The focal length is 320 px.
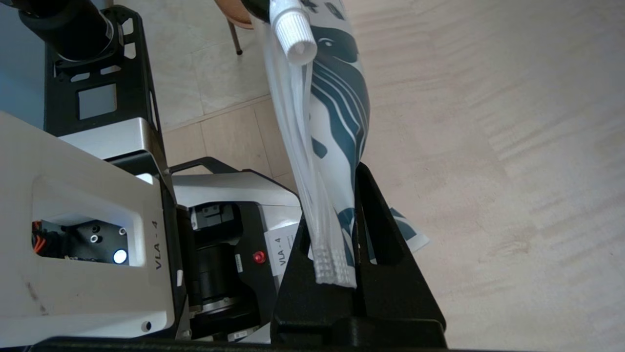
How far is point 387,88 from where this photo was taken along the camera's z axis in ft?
0.80

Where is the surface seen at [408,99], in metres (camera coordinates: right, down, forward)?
(0.072, -0.057, 0.240)

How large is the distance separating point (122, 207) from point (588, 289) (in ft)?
1.31

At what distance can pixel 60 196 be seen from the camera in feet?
0.85

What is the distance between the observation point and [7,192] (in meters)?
0.20

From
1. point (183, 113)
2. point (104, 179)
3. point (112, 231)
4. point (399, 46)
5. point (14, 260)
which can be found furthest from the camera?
point (183, 113)

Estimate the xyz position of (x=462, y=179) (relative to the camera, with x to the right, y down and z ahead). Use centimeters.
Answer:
(10.2, 0.3, 21.6)

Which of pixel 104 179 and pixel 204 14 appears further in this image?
pixel 204 14

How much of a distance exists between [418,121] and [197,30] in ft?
4.42

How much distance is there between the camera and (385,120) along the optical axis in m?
0.24

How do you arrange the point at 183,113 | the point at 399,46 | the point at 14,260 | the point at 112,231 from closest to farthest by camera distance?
the point at 14,260 < the point at 399,46 < the point at 112,231 < the point at 183,113

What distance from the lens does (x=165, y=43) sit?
131.2cm

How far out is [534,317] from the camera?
186mm

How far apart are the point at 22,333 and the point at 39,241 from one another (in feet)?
0.70

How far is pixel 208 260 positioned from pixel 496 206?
2.349 feet

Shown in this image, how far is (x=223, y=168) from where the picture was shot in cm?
82.9

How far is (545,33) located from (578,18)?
0.098 feet

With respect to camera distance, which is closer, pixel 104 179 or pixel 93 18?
pixel 104 179

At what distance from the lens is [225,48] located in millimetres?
1264

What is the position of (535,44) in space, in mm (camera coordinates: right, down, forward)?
(174, -102, 245)

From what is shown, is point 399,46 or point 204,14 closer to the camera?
point 399,46

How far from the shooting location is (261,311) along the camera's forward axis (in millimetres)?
695

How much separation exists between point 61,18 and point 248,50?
88.7cm
